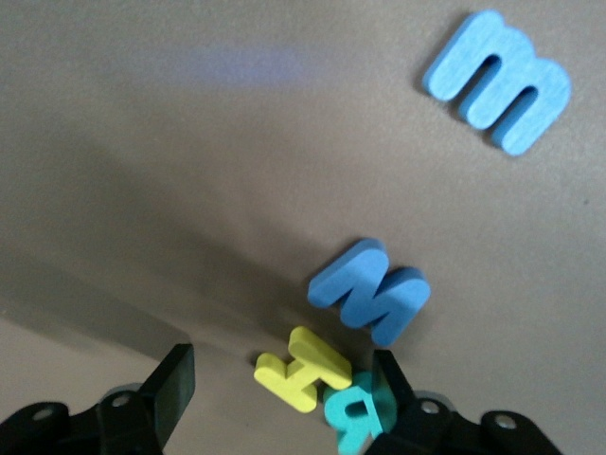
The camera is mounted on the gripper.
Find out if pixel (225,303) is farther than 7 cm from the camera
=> Yep.
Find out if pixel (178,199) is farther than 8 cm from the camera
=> Yep.
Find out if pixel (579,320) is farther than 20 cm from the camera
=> Nope.
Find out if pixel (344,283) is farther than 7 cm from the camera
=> Yep.
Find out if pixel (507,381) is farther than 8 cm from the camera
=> Yep.
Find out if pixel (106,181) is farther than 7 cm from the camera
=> Yep.
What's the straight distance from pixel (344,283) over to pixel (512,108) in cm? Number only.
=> 7.5
